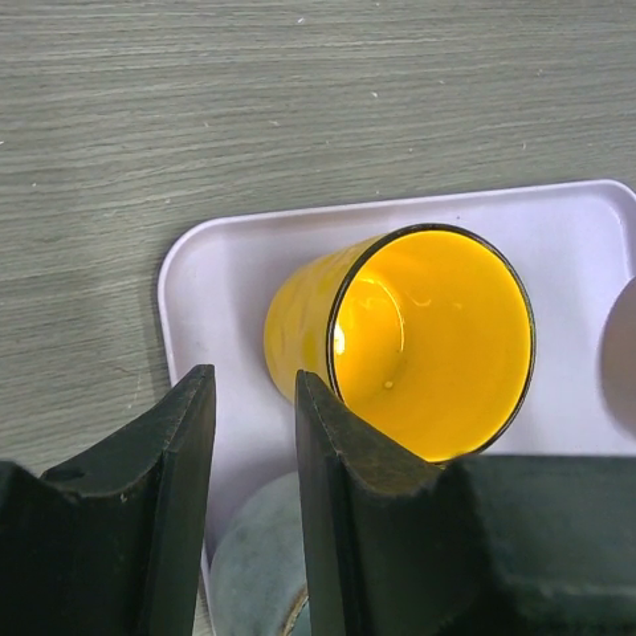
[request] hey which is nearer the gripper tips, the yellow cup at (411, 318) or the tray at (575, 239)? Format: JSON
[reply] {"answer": "yellow cup"}
